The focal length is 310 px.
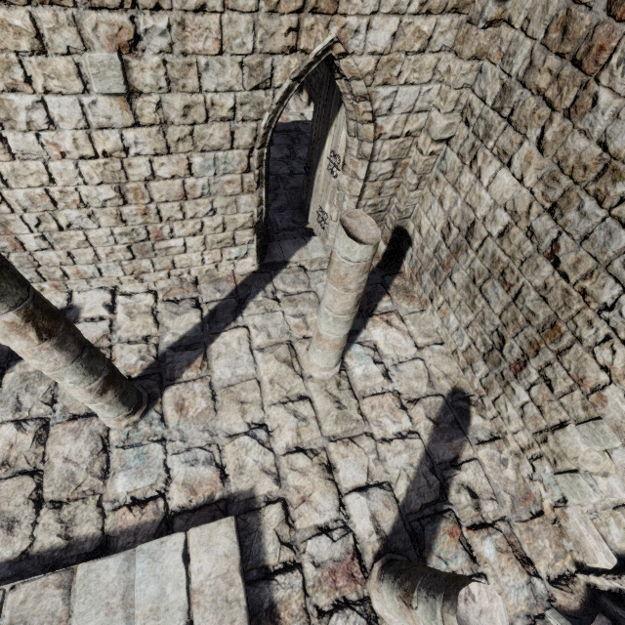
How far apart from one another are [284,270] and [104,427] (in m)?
4.58

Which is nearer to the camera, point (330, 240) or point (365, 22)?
point (365, 22)

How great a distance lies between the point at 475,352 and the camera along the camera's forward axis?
5.84m

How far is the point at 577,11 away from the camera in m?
3.53

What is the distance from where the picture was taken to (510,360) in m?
5.12

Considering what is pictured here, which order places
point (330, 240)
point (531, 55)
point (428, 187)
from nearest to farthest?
point (531, 55) < point (428, 187) < point (330, 240)

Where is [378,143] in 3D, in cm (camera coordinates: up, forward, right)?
(308, 567, 120)

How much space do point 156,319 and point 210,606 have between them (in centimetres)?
468

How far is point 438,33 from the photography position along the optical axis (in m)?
4.55

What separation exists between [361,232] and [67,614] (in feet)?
17.9

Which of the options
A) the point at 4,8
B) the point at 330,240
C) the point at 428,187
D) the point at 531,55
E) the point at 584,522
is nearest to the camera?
the point at 4,8

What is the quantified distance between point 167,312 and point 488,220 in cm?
618

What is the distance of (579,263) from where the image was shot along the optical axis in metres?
3.84

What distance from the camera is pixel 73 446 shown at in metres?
4.83

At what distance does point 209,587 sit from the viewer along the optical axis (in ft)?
12.5

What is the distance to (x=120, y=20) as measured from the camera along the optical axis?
359 cm

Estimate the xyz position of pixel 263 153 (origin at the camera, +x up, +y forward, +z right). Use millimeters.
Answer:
(2690, 5297, -836)

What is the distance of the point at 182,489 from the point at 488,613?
13.0 feet

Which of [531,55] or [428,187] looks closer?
[531,55]

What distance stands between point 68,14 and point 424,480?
7.70m

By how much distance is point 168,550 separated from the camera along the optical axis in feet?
13.0

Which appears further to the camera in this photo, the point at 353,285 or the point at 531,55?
the point at 531,55

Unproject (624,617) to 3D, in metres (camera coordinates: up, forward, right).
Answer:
(-4.01, 4.10, 4.10)
